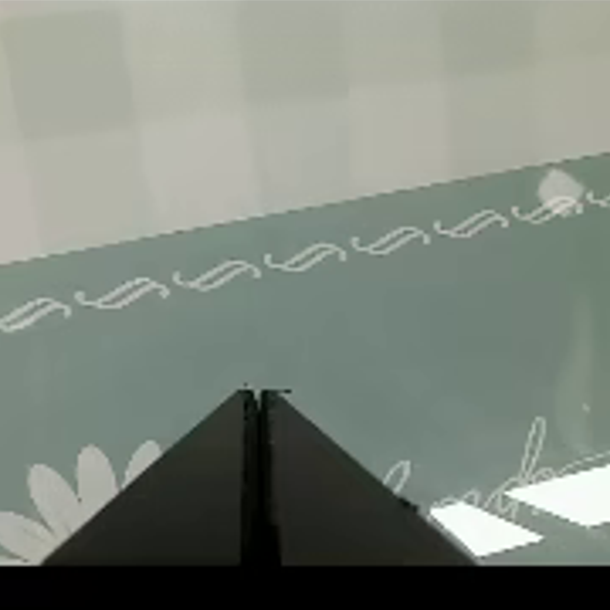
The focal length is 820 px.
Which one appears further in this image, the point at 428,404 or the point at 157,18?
the point at 428,404

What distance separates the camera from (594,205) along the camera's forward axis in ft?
1.125

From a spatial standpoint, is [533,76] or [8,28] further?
[533,76]

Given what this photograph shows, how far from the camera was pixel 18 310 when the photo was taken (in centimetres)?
27.5

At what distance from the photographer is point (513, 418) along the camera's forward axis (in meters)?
0.350

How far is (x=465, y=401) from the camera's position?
1.117ft

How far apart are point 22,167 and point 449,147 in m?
0.158

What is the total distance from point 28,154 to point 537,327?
0.698ft

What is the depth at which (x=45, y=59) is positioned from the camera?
26.2 centimetres

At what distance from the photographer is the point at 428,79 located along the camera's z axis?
12.11 inches

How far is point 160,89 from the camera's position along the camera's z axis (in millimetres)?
276

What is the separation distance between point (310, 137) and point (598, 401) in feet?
0.577

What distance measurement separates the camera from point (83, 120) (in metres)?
0.270

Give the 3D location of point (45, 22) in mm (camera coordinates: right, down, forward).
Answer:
(-84, -92, 260)

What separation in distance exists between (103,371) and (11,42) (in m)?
0.115

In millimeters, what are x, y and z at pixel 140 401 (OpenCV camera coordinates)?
(-60, 35, 295)

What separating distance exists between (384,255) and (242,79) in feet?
0.283

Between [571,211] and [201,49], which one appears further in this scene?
[571,211]

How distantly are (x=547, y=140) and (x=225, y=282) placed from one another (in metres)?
0.142

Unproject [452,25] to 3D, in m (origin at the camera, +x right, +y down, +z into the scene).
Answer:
(0.055, -0.105, 0.306)

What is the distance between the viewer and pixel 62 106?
0.266 meters
